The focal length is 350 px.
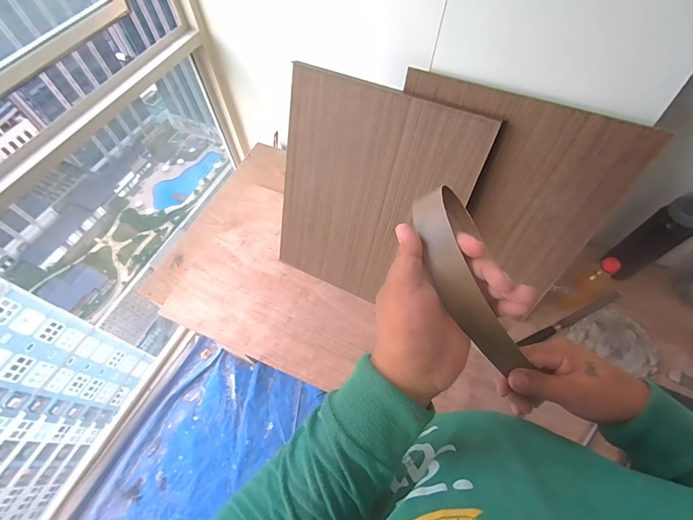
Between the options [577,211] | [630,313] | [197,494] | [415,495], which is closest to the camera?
[415,495]

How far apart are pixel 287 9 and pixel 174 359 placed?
125.8 centimetres

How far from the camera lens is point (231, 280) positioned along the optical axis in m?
0.894

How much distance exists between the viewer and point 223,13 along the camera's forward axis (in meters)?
0.954

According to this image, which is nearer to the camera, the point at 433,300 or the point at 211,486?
the point at 433,300

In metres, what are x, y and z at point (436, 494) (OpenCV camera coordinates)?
(0.057, 0.150, 0.222)

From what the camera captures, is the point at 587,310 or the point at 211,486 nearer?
the point at 587,310

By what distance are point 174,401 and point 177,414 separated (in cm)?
5.0

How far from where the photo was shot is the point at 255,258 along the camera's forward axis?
3.033 ft

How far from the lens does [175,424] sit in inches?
50.33

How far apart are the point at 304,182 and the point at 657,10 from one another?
61.4cm

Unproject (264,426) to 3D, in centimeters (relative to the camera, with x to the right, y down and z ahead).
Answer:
(-29.9, 60.4, 126.0)

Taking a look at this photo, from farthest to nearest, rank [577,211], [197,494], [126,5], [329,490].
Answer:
[197,494]
[126,5]
[577,211]
[329,490]

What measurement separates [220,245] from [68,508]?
105.9cm

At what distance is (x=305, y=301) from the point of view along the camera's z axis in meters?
0.857

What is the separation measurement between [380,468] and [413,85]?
0.571 m

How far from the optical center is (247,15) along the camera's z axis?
95.0 cm

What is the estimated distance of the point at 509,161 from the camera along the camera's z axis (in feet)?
1.967

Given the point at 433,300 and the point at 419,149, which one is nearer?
the point at 433,300

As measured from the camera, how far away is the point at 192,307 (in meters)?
0.846

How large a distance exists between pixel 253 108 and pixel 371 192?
705 mm

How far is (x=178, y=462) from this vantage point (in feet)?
4.029

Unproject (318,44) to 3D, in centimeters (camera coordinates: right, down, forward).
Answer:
(-7.5, -58.2, 93.6)
